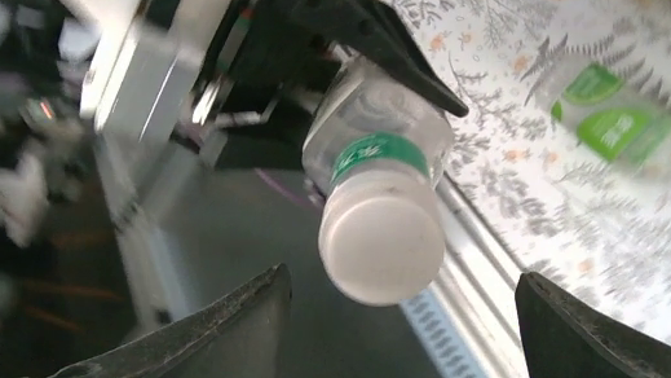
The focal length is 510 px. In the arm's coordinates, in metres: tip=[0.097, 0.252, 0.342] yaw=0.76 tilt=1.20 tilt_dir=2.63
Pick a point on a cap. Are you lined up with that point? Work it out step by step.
Cap: at (382, 245)
Going straight down, the gripper lands at: (429, 283)
Error right in the image ~ -0.009 m
Error up in the image ~ 0.011 m
Image right, in the arm's axes = (cos(yaw), sin(yaw)) = (cos(0.76), sin(0.76)) = (0.725, 0.689)
Image up, in the arm's axes = (-sin(yaw), cos(yaw)) = (-0.689, 0.725)
Move = error right * image right + error up * image up = -0.009 * (0.725, 0.689) + 0.011 * (-0.689, 0.725) = (-0.014, 0.002) m
New position = tip + move = (0.097, 0.252) + (-0.014, 0.002) = (0.083, 0.254) m
Length of the move = sqrt((-0.014)**2 + 0.002**2) = 0.014 m
Lined up (within 0.02 m)? 0.014 < 0.02, so yes
